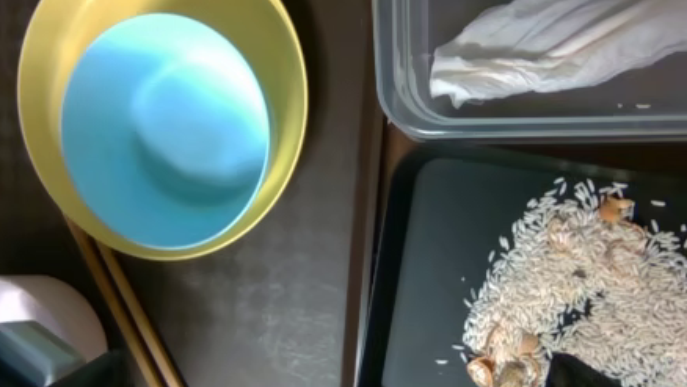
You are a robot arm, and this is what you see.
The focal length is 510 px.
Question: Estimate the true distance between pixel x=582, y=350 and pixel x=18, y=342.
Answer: Roughly 27.6 cm.

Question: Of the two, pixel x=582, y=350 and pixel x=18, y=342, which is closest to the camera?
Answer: Pixel x=18, y=342.

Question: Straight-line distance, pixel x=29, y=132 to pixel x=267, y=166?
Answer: Roughly 16.2 cm.

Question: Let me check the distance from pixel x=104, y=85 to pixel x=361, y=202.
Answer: Roughly 15.8 cm.

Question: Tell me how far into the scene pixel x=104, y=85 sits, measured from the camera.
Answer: Roughly 28.2 cm.

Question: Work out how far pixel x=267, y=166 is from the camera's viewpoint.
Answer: Roughly 26.9 cm.

